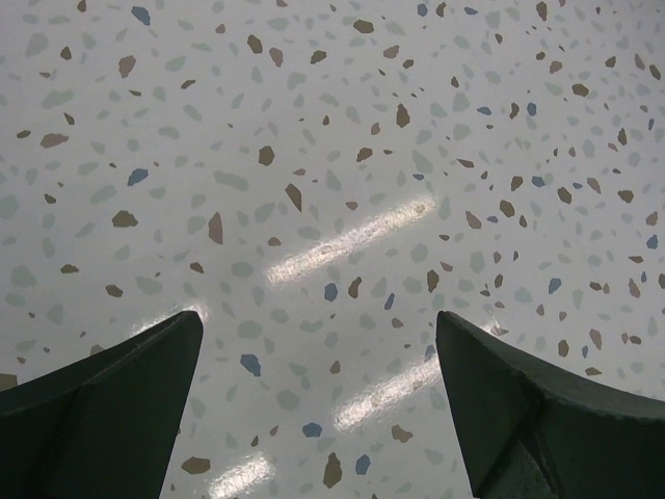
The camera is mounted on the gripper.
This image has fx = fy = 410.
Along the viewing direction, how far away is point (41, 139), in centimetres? Roughly 33.0 centimetres
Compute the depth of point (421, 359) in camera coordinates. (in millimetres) Roughly 359 millimetres
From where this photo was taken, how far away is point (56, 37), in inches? Roughly 13.7 inches
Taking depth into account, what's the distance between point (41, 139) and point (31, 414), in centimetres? Roughly 35.0 centimetres
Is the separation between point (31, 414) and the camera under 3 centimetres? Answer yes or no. No
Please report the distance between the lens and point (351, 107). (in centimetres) Roughly 39.0 centimetres
